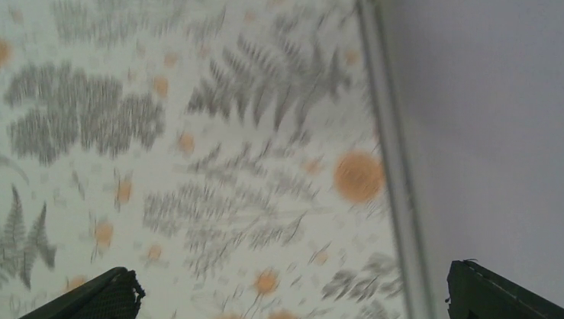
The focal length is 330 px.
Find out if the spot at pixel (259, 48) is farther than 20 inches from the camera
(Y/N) N
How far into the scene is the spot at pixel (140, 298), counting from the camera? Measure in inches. 9.5 inches
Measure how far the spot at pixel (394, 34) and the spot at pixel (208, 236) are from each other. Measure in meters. 0.269 meters
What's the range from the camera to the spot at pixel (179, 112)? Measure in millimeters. 287 millimeters
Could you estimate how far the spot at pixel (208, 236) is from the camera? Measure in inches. 10.3 inches
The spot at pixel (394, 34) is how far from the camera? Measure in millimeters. 337 millimeters
